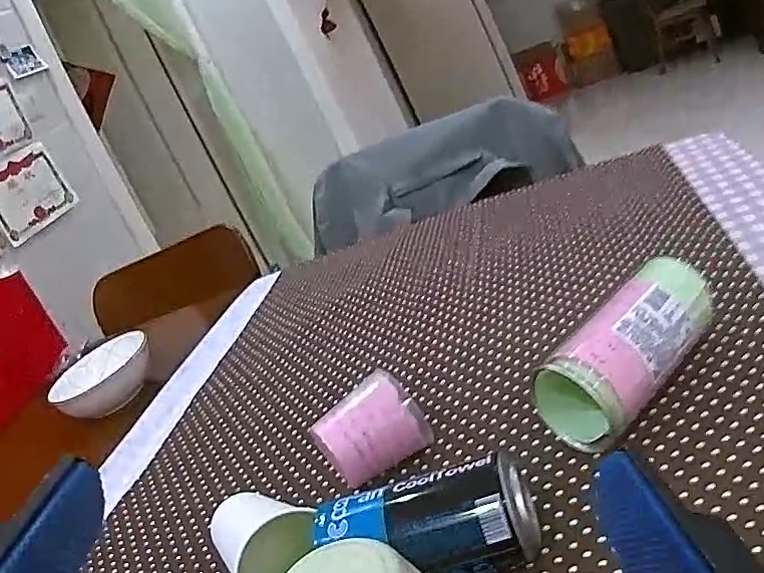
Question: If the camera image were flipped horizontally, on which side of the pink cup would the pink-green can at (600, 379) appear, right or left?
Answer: Left.

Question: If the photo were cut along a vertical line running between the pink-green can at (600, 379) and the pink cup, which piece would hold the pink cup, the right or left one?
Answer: Left.

